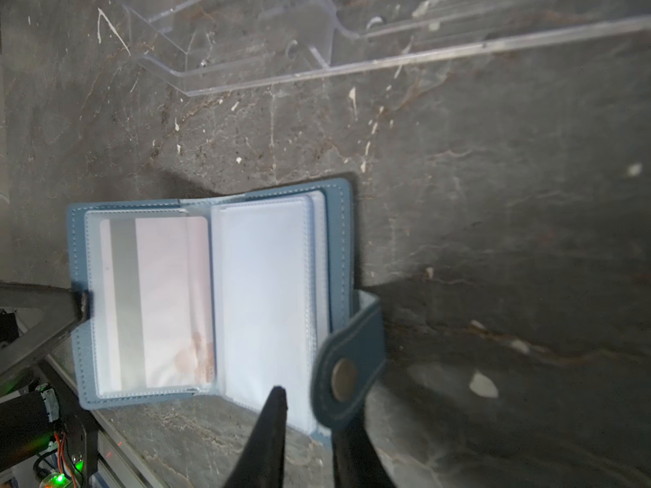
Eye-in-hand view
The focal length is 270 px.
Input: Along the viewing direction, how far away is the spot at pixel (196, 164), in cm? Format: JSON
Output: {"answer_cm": 15.9}
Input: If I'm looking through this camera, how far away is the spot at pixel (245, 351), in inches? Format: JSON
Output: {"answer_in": 5.1}
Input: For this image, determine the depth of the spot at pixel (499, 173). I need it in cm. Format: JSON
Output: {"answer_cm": 8.6}
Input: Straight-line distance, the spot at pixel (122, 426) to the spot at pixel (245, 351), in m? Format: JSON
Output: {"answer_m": 0.199}
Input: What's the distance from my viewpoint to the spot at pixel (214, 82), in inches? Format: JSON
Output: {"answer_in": 5.8}
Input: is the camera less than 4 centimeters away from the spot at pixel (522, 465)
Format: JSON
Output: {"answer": false}
